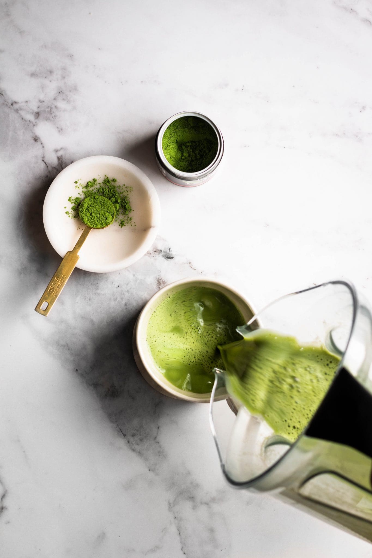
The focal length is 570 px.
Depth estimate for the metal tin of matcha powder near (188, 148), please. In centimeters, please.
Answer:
about 53.4 cm
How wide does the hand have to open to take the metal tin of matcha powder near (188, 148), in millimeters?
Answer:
about 63 mm
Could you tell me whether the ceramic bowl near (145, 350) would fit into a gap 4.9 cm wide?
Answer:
nope
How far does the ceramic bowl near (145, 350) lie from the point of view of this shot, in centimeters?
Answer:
about 49.4 cm
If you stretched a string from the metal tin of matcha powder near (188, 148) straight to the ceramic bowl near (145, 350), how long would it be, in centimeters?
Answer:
about 19.3 cm
